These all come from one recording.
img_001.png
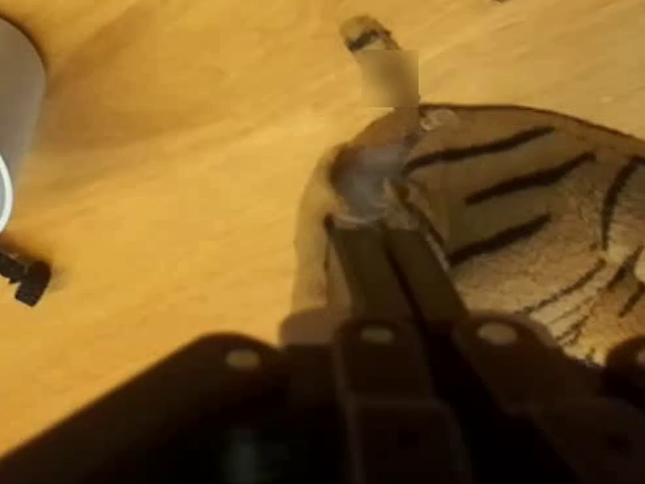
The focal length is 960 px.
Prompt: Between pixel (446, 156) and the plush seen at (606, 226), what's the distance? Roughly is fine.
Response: About 3 centimeters

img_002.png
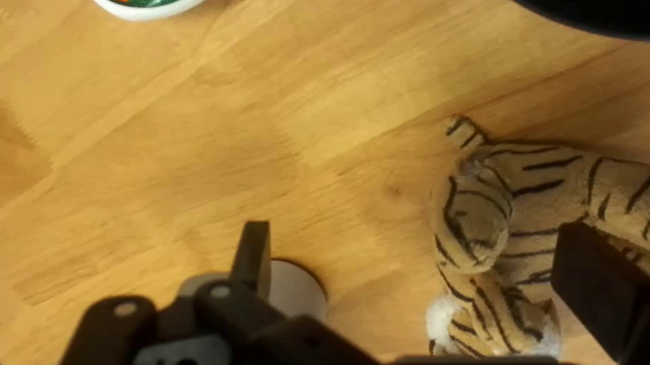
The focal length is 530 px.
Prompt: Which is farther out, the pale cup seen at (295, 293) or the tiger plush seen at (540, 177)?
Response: The pale cup

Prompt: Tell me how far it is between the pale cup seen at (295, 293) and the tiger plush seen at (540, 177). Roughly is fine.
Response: About 15 centimeters

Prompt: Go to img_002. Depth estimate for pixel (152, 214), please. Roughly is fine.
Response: About 34 centimeters

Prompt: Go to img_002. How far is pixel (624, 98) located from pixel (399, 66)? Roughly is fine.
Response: About 10 centimeters

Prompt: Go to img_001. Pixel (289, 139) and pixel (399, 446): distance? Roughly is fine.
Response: About 33 centimeters

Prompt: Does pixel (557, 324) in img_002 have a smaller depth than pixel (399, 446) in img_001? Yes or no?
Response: No

